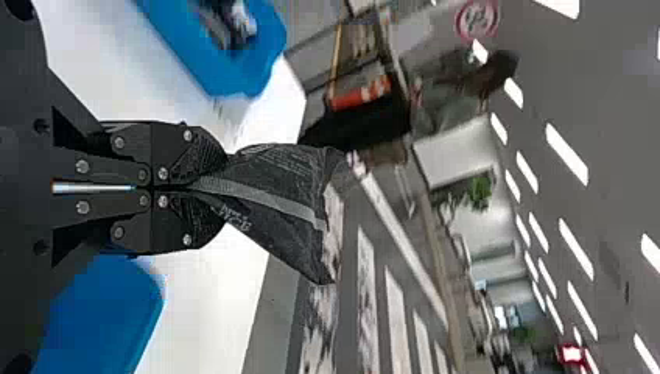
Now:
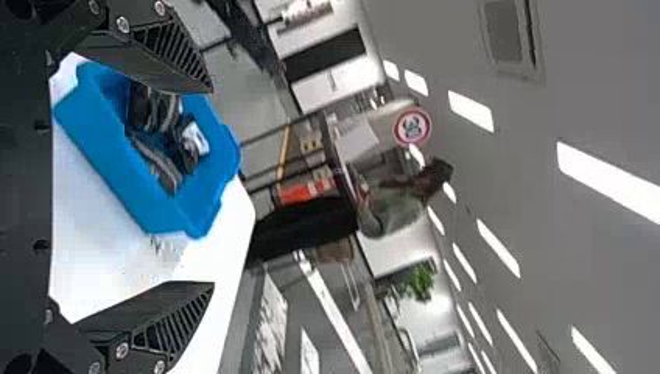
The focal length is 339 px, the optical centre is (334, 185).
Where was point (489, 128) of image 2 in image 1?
[571, 14]
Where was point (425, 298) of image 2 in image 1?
[482, 206]
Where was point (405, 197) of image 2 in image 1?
[462, 94]
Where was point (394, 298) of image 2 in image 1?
[450, 207]
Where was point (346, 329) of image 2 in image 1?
[400, 231]
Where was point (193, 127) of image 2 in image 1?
[241, 6]
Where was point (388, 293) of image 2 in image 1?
[444, 202]
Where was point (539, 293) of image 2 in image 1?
[608, 201]
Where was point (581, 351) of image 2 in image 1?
[647, 258]
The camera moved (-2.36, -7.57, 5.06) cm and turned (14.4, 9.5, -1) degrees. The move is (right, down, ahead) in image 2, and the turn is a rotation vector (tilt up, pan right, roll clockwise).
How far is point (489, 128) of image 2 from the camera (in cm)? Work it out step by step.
In image 1: (571, 14)
Lens distortion: small
Corrected for the turn = (571, 14) rotated by (-14.4, -9.5, 1) degrees = (482, 124)
Parallax in x = 482 - 489 = -7 px, too small to triangulate
Depth ~ 394.1 cm
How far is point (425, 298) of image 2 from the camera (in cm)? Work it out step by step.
In image 1: (482, 206)
Lens distortion: small
Corrected for the turn = (482, 206) rotated by (-14.4, -9.5, 1) degrees = (423, 293)
Parallax in y = 293 - 298 = -5 px, too small to triangulate
Depth ~ 779.7 cm
